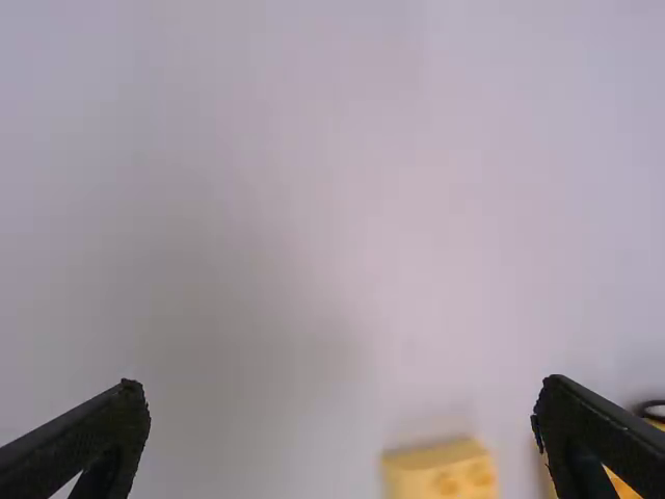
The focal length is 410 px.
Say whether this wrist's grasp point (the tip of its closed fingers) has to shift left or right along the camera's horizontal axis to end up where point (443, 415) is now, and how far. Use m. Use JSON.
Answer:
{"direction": "right", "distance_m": 0.051}

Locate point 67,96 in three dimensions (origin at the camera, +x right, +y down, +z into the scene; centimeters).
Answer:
(-11.8, -6.8, 17.3)

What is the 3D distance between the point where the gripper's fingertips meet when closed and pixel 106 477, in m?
0.05

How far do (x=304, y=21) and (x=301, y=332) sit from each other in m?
0.15

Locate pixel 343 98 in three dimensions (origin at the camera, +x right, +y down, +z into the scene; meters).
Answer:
(0.001, -0.077, 0.201)

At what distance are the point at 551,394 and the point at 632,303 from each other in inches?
7.59

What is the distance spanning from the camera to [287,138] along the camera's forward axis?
0.635 feet

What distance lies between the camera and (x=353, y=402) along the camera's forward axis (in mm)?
196

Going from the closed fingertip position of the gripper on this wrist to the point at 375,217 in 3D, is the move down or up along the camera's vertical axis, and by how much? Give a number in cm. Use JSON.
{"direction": "up", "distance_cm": 5.2}

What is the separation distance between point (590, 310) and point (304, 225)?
170mm

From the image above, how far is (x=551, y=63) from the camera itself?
0.755ft

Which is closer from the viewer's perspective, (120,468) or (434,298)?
(120,468)

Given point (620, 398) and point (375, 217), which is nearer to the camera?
point (375, 217)

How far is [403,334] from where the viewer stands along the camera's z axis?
0.666 ft

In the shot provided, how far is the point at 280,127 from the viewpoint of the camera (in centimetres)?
19.3

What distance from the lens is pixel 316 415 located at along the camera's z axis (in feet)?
0.63

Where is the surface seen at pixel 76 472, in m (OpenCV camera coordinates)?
(-0.047, 0.039, 0.071)

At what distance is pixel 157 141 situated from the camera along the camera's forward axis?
18.0cm

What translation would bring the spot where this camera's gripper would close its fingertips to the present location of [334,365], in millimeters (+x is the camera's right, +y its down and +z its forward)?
(-4, 19, 100)

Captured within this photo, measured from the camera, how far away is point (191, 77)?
18.5cm

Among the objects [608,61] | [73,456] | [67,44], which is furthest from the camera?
[608,61]

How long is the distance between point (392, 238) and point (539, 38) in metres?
0.15

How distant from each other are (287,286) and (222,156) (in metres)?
0.07

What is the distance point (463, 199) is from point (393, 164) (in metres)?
0.04

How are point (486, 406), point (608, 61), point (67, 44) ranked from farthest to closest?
point (608, 61)
point (486, 406)
point (67, 44)

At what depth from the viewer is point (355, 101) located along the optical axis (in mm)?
202

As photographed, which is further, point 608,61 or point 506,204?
point 608,61
